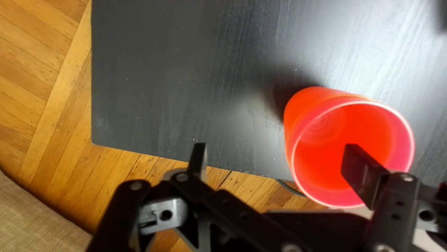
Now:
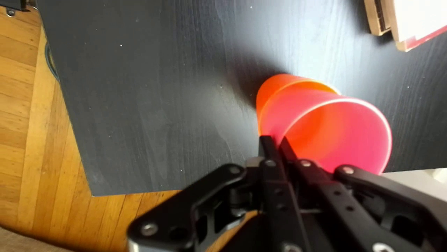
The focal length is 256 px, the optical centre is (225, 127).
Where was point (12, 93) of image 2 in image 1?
[50, 43]
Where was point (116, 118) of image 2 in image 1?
[139, 59]
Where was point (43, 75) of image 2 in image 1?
[83, 32]
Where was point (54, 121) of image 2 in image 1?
[81, 80]
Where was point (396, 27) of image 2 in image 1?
out of view
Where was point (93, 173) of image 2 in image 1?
[99, 116]
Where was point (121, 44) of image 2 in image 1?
out of view
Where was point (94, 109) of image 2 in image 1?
[120, 43]
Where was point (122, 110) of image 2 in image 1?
[148, 53]
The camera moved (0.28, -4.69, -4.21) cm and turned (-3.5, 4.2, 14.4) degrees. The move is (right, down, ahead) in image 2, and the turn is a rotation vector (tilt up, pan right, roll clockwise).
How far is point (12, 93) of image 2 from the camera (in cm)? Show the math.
Same point in image 1: (50, 43)
Lens distortion: small
Corrected for the turn = (50, 43) rotated by (3.5, -4.2, -14.4) degrees = (-1, 73)
Parallax in y = 73 - 93 = -20 px
Pixels from centre = 73 - 127 = -54 px
Depth = (focal length × move down - pixels from centre × move ahead) / parallax = (256 × (-4.69) - (-54) × (-4.21)) / (-20) = (-1200.64 - 227.34) / (-20) = -1427.98 / (-20) = 71.4 cm
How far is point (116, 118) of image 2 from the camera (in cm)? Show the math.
Same point in image 1: (139, 59)
Lens distortion: small
Corrected for the turn = (139, 59) rotated by (3.5, -4.2, -14.4) degrees = (99, 67)
Parallax in y = 67 - 118 = -51 px
Pixels from centre = 67 - 127 = -60 px
Depth = (focal length × move down - pixels from centre × move ahead) / parallax = (256 × (-4.69) - (-60) × (-4.21)) / (-51) = (-1200.64 - 252.6) / (-51) = -1453.24 / (-51) = 28.5 cm
